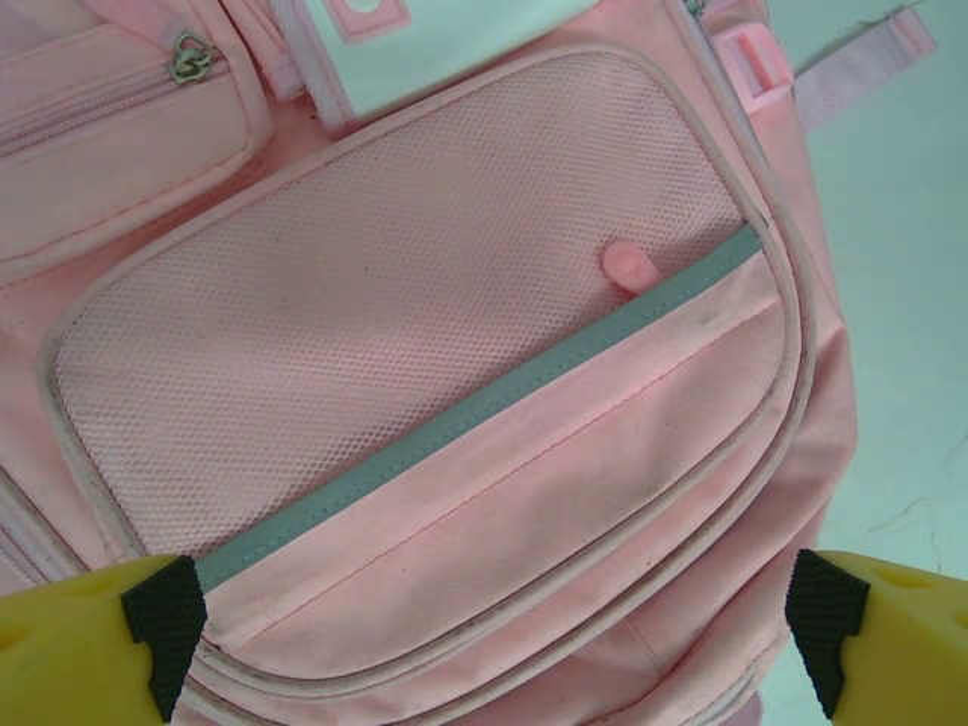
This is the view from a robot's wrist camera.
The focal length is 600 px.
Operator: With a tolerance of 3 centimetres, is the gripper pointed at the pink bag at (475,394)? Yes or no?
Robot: yes
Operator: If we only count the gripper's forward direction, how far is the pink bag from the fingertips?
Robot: 9.2 centimetres
